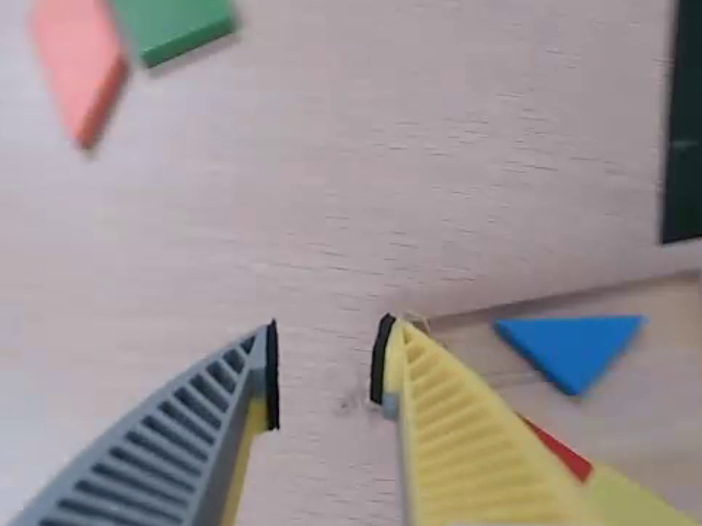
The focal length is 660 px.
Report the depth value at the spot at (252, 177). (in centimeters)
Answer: Approx. 22.4 cm
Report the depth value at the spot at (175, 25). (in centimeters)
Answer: Approx. 22.5 cm
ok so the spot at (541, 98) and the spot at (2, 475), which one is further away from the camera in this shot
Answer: The spot at (541, 98)
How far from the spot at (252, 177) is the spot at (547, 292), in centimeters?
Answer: Approx. 10.6 cm
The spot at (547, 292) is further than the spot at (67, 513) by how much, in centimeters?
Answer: Approx. 14.5 cm
